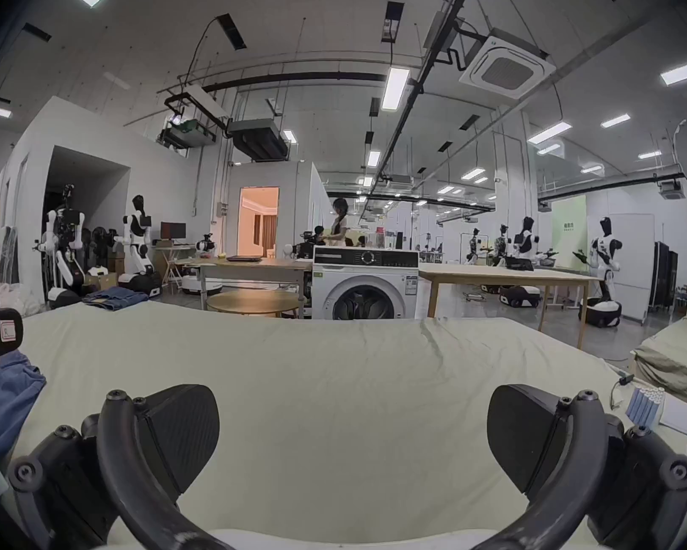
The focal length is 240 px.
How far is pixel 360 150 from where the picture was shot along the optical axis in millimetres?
8039

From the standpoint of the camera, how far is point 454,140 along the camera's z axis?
7594mm

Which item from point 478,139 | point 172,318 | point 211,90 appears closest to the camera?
point 172,318

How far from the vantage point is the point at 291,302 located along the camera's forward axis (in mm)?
1732

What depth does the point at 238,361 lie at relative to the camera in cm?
51.8

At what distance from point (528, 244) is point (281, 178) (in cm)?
593.7

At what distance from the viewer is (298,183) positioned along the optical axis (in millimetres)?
6084

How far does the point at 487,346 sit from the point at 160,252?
5.071 meters

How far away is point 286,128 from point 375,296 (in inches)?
328.71

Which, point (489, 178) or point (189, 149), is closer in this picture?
point (189, 149)

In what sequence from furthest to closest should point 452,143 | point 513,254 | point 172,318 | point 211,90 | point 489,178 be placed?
point 452,143, point 489,178, point 513,254, point 211,90, point 172,318

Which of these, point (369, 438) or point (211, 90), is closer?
point (369, 438)

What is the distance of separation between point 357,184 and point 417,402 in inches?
343.32

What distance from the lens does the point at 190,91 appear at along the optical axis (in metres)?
2.686

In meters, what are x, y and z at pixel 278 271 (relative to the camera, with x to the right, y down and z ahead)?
(-0.407, -0.023, 1.480)

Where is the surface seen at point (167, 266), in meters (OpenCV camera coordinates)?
(-3.345, -0.150, 3.794)

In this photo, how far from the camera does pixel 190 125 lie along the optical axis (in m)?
3.975

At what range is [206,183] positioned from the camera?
17.352ft

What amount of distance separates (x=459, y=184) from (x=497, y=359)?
869.2 cm

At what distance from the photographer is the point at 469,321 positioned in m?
0.881

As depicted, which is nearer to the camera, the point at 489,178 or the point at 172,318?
the point at 172,318

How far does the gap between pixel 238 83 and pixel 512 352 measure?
16.057ft

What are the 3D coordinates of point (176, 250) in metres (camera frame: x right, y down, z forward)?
(-3.527, -0.497, 4.299)
